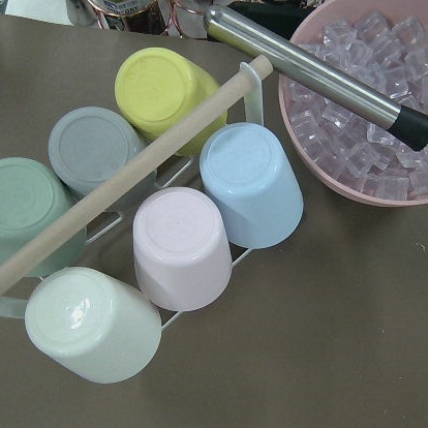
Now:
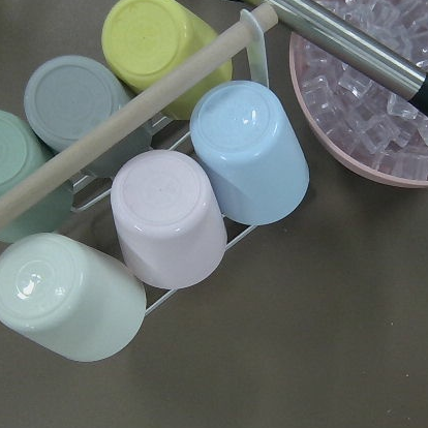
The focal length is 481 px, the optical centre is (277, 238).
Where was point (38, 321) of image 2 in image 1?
[75, 347]
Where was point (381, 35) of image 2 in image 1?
[359, 73]
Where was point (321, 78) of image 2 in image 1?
[307, 112]
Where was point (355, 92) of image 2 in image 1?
[337, 123]
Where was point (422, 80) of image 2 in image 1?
[397, 111]
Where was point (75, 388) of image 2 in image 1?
[92, 411]
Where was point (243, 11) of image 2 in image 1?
[242, 64]
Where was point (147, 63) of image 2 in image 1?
[158, 111]
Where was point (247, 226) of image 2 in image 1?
[246, 249]
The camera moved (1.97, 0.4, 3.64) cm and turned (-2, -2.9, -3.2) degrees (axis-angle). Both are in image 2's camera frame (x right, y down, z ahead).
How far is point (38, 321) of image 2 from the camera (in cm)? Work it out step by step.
Same point in image 1: (75, 347)
Lens distortion: small
With the camera's turn undone = (75, 347) rotated by (2, 2.9, 3.2) degrees = (99, 317)
Parallax in x = 99 - 38 = 61 px
Pixels from centre = 99 - 277 = -178 px
Depth = (focal length * move right - pixels from centre * move ahead) / parallax = (481 * 1.97 - (-178) * 3.64) / 61 = (947.57 - (-647.92)) / 61 = 1595.49 / 61 = 26.2 cm
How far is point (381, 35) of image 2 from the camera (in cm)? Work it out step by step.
Same point in image 1: (359, 73)
Lens distortion: small
With the camera's turn undone = (359, 73) rotated by (2, 2.9, 3.2) degrees = (395, 58)
Parallax in y = 58 - 35 = 23 px
Pixels from centre = 58 - 238 = -180 px
Depth = (focal length * move down - pixels from centre * move ahead) / parallax = (481 * 0.4 - (-180) * 3.64) / 23 = (192.4 - (-655.2)) / 23 = 847.6 / 23 = 36.9 cm
